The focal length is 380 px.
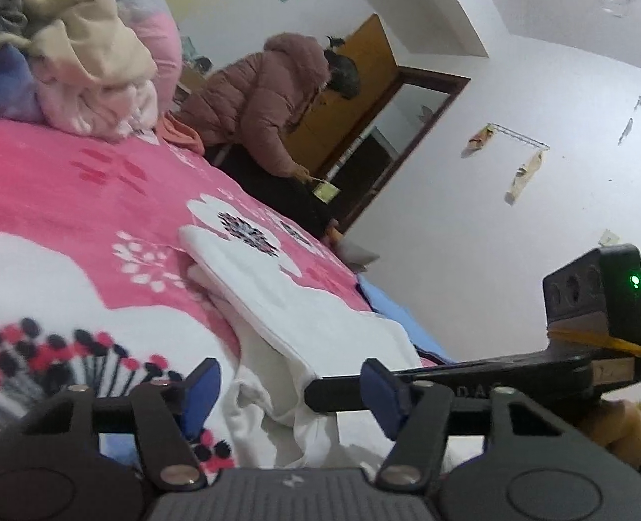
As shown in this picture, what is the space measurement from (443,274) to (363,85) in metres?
1.726

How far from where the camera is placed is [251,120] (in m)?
1.098

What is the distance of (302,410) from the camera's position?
7.92 inches

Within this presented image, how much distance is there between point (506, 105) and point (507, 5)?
90.1 centimetres

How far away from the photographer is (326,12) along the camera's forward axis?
2.487 metres

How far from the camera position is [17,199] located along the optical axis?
18.1 cm

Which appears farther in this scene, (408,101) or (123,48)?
(408,101)

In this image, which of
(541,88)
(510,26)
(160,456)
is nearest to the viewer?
(160,456)

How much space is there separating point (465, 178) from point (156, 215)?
205.2 centimetres

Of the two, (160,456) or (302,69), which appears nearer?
(160,456)

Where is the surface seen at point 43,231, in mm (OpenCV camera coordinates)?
(-169, -20, 185)

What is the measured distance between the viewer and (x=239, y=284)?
31.9 centimetres

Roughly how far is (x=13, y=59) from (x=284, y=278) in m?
0.397

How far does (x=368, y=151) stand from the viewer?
11.596ft

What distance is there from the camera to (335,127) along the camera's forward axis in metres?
2.921

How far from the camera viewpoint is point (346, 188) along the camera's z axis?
3620mm

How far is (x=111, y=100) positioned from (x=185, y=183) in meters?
0.219

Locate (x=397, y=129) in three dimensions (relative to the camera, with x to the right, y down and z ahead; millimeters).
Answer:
(696, -1166, 3165)

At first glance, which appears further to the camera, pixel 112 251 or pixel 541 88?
pixel 541 88

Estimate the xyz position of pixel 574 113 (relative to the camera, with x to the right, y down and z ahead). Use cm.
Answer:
(153.1, -88.3, 173.5)

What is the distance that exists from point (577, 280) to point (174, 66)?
82.5cm

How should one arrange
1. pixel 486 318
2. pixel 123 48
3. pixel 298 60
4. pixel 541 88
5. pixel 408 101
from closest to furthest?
pixel 123 48 < pixel 298 60 < pixel 486 318 < pixel 541 88 < pixel 408 101

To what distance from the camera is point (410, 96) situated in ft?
9.860
